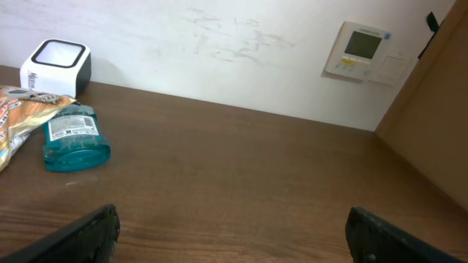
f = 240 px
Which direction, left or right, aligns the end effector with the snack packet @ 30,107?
left

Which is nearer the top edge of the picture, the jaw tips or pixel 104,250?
the jaw tips

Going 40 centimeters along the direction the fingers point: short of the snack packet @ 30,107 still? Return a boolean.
false

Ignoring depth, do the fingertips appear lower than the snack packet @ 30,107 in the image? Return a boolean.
true

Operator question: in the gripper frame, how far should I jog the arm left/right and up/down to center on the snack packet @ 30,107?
27.1 centimeters to the left and 3.1 centimeters down

